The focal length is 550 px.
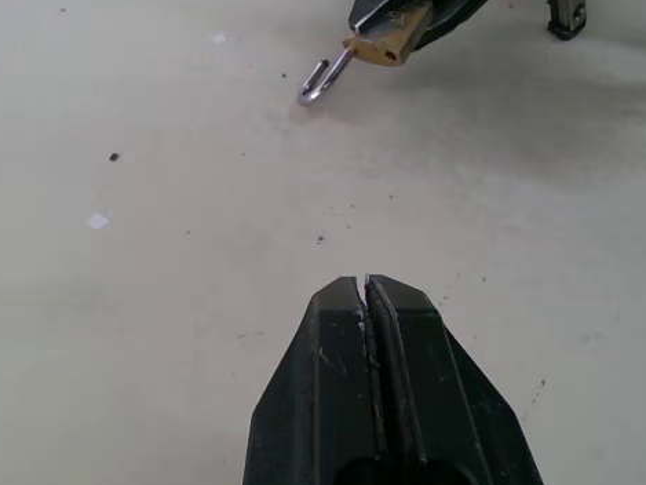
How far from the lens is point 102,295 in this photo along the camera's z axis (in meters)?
0.146

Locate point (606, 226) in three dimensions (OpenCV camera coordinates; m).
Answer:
(0.087, -0.005, 0.167)

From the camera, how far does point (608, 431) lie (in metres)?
0.130

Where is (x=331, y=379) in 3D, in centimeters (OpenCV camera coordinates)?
(0.1, 1.7, 6.7)

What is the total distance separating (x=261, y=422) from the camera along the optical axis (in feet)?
0.212

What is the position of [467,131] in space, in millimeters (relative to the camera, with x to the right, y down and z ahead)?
(49, -38, 187)

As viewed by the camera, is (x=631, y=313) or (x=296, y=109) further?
(x=296, y=109)

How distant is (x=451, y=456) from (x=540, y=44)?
19.9cm

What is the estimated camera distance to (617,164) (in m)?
0.182

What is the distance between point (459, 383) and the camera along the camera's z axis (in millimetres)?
66

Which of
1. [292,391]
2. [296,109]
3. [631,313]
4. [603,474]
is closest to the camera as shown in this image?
[292,391]

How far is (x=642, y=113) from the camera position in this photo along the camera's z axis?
19.7cm

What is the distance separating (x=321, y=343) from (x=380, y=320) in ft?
0.035

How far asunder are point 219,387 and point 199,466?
19 millimetres

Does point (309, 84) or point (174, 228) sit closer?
point (174, 228)

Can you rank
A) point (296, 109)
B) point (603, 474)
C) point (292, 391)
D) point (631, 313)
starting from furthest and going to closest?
point (296, 109) > point (631, 313) > point (603, 474) > point (292, 391)

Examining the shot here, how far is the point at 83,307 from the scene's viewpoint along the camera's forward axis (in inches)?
5.65

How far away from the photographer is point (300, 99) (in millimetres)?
192

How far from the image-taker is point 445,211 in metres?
0.168

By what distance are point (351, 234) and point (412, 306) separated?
8.5cm

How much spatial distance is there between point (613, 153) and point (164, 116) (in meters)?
0.153

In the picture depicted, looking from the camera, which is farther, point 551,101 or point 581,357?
point 551,101
